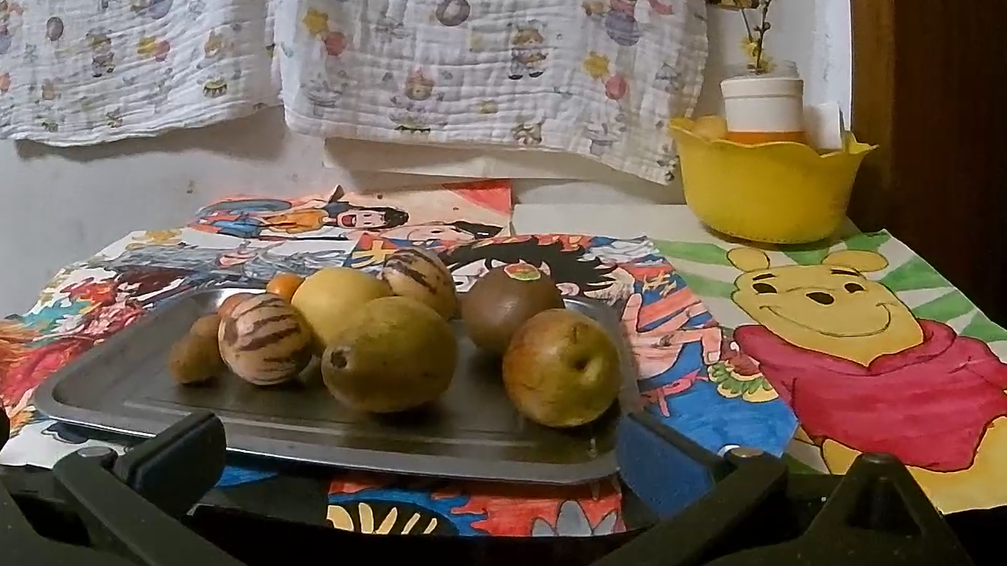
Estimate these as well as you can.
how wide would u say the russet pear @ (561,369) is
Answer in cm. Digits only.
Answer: 5.1
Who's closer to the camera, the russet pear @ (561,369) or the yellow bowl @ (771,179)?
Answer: russet pear
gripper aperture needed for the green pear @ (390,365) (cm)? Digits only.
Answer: 5.7
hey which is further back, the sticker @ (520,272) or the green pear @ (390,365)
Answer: sticker
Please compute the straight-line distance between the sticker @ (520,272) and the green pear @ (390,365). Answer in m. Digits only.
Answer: 0.107
